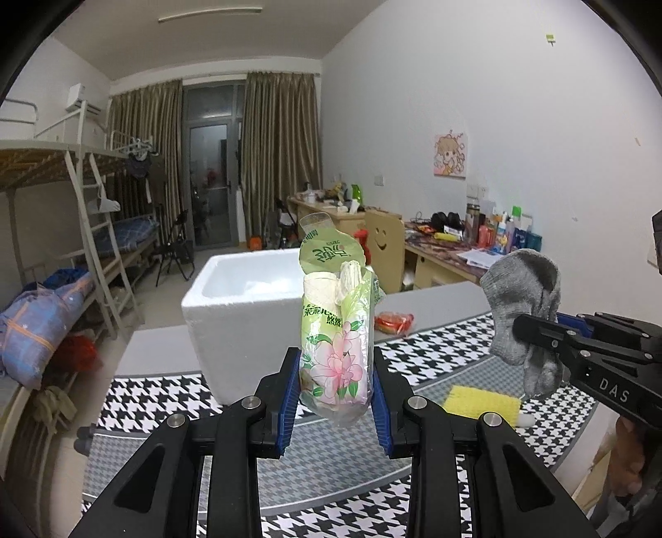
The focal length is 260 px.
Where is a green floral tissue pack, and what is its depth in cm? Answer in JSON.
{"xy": [336, 331], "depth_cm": 11.0}
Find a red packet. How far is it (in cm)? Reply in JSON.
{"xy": [392, 322], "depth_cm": 46.5}
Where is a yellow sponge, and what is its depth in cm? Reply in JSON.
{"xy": [481, 403], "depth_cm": 27.4}
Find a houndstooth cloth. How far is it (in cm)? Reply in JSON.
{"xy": [166, 397], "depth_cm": 28.9}
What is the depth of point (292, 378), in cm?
9.5
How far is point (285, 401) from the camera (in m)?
0.082
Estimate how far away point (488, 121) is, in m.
1.007
